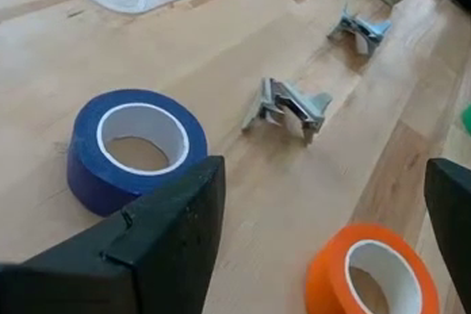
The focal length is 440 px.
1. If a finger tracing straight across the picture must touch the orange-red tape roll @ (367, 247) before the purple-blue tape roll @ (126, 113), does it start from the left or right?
right
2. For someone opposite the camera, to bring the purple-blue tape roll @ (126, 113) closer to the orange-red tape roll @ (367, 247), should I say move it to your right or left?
left
